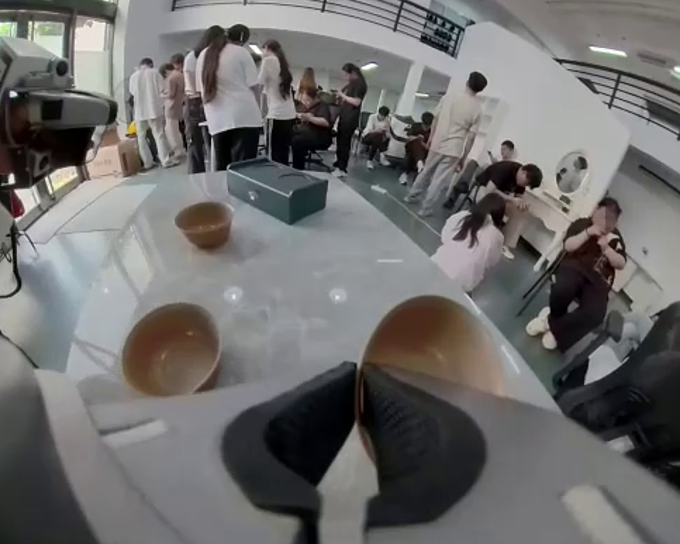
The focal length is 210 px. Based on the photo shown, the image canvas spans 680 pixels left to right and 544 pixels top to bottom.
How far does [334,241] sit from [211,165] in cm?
206.6

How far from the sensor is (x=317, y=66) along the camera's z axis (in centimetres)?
462.0

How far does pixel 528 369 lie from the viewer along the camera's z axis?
28.5cm

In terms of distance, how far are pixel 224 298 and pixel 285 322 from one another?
104mm

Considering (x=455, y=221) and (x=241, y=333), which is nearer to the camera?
(x=241, y=333)

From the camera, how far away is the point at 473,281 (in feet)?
4.12

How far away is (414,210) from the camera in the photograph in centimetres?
267.8

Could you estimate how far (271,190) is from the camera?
46.3 centimetres

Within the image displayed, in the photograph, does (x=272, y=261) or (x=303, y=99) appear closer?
(x=272, y=261)

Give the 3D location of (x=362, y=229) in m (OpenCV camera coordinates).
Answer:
(0.057, -0.110, 0.531)

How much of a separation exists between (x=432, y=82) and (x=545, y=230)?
4.72 metres

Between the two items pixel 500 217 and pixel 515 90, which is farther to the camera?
pixel 515 90

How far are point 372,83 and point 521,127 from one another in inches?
192.99

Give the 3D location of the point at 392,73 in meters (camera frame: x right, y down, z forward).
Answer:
(1.265, -5.189, 4.152)

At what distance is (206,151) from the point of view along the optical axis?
197.0cm

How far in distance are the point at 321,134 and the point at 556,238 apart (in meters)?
3.28

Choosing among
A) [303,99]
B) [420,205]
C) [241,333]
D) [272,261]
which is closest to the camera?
[241,333]

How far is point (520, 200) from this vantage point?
1752 millimetres

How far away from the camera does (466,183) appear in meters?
2.65

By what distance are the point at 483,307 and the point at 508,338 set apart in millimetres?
318

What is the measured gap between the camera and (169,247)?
14.39 inches

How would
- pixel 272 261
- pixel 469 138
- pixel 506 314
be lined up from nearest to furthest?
pixel 272 261
pixel 506 314
pixel 469 138

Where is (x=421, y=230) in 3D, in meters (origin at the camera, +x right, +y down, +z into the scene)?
(0.935, -0.474, 2.291)
